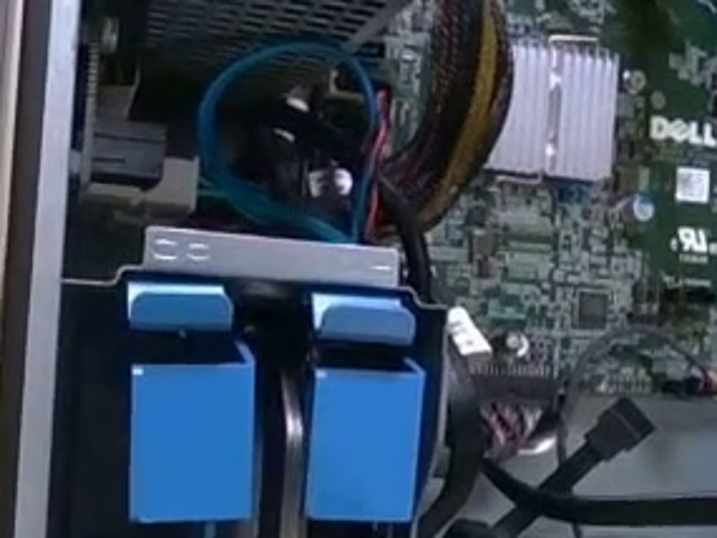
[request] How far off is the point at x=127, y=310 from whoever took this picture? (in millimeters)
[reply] About 157 mm.
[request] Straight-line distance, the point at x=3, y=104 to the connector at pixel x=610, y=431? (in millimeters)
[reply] About 214 mm.
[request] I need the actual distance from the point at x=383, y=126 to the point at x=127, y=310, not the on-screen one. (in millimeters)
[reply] About 87 mm.
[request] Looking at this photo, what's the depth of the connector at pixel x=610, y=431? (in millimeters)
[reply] About 309 mm.
